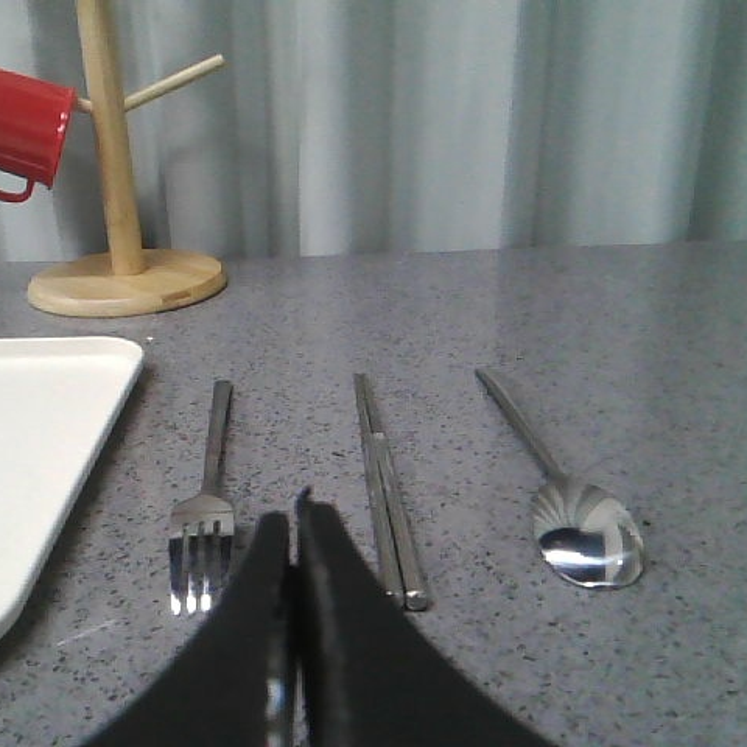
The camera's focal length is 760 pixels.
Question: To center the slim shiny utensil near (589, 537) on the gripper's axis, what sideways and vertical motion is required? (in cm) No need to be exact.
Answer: 10 centimetres to the right; 8 centimetres down

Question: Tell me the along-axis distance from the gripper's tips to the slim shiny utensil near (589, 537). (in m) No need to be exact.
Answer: about 0.13 metres

